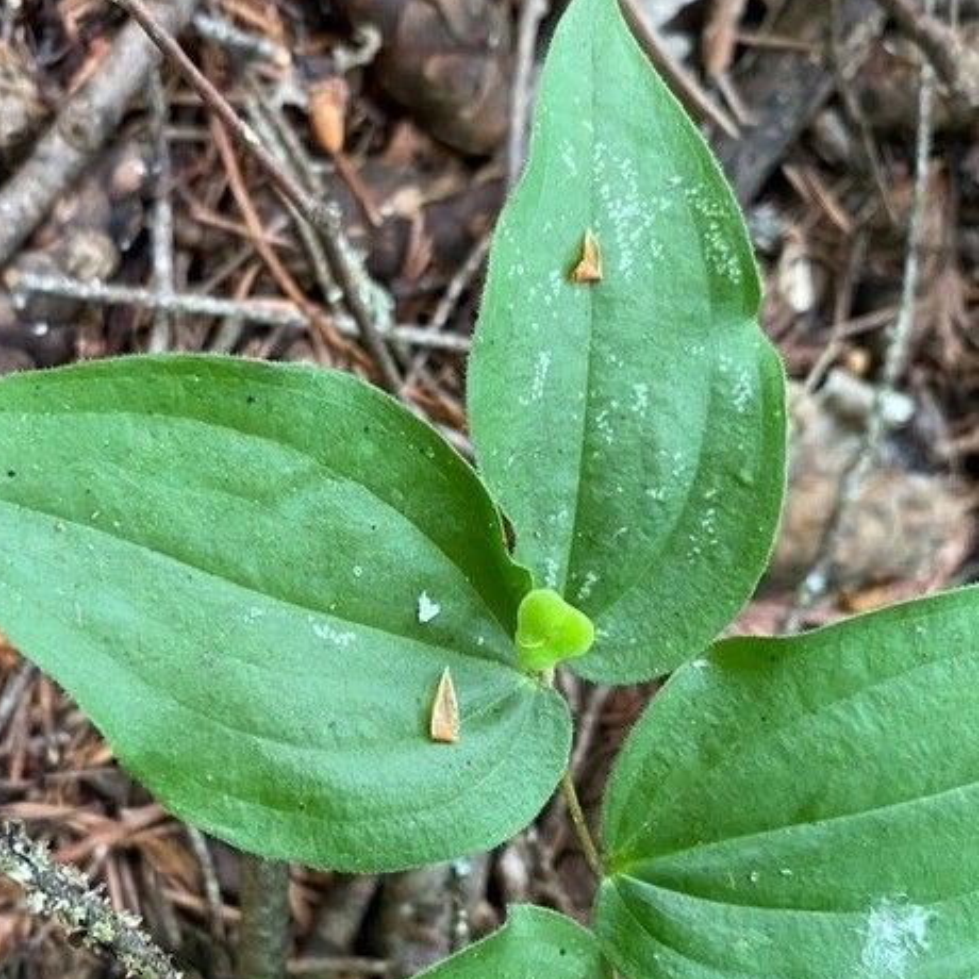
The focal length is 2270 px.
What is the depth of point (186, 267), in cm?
33.5
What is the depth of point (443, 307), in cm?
34.7
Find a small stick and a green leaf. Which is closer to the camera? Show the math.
Small stick: pixel (230, 307), depth ≈ 33.1 cm
Green leaf: pixel (239, 592), depth ≈ 26.8 cm
Depths: 26.8 < 33.1
Closer: green leaf
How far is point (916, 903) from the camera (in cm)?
27.6
